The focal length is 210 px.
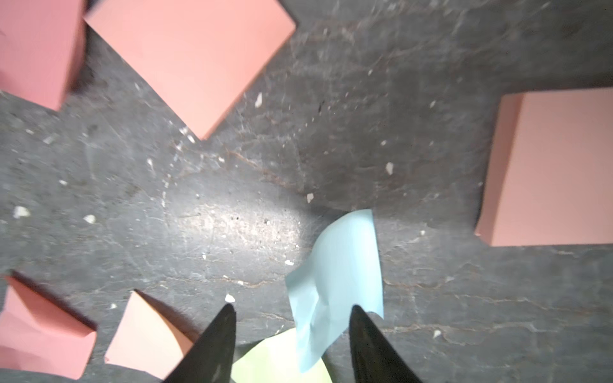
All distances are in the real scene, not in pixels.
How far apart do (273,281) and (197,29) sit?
152 millimetres

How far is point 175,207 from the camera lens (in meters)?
0.146

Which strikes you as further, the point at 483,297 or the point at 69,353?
the point at 69,353

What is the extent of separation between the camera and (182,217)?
0.148 m

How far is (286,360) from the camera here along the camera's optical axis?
17.8 centimetres

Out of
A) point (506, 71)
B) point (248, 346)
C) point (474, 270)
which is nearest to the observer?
point (506, 71)

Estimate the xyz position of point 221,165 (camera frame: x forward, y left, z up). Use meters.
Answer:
(0.135, 0.047, 0.016)

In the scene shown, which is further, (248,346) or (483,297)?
(248,346)

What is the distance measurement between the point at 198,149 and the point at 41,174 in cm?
11.3

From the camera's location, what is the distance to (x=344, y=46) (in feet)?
0.370

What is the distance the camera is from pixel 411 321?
0.160 meters

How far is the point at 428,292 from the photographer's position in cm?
15.2

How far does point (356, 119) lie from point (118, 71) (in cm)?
13.9

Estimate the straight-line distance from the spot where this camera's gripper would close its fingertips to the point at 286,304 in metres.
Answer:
0.074

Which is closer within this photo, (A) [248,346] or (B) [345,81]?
(B) [345,81]

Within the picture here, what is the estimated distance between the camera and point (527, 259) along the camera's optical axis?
0.460ft

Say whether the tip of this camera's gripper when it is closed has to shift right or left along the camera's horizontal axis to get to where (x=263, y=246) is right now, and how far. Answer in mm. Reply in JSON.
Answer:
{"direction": "left", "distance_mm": 23}

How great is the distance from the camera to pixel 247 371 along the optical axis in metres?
0.185

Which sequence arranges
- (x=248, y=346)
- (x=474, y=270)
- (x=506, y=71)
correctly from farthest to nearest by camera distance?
1. (x=248, y=346)
2. (x=474, y=270)
3. (x=506, y=71)

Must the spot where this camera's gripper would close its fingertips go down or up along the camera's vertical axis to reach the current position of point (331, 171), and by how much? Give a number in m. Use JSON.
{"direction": "up", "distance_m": 0.063}

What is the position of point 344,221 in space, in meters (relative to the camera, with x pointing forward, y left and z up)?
(0.138, -0.031, -0.018)

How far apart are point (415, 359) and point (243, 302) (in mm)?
143

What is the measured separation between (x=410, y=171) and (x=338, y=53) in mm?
75

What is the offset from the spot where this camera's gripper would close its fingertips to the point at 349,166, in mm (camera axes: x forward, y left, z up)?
(35, -32, 65)

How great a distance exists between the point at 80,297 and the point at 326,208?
8.26 inches

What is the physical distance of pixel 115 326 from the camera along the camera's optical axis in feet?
0.594

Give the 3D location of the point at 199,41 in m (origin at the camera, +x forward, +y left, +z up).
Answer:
(0.115, 0.051, 0.075)
